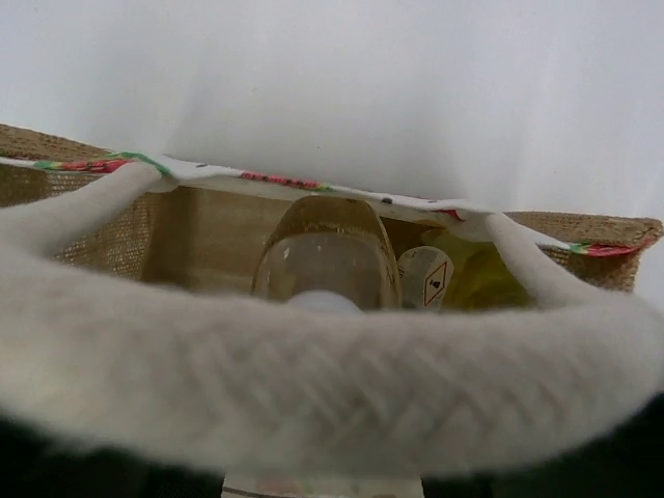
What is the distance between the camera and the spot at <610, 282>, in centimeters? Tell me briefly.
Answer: The estimated depth of the spot at <610, 282> from the camera is 13 cm.
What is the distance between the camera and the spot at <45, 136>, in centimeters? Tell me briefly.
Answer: The estimated depth of the spot at <45, 136> from the camera is 14 cm.
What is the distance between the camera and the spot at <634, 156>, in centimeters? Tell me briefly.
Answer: The estimated depth of the spot at <634, 156> from the camera is 29 cm.
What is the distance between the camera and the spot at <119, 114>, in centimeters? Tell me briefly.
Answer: The estimated depth of the spot at <119, 114> from the camera is 27 cm.
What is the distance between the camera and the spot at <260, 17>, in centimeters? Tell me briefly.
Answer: The estimated depth of the spot at <260, 17> from the camera is 27 cm.
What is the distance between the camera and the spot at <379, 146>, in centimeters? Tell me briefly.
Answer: The estimated depth of the spot at <379, 146> from the camera is 28 cm.
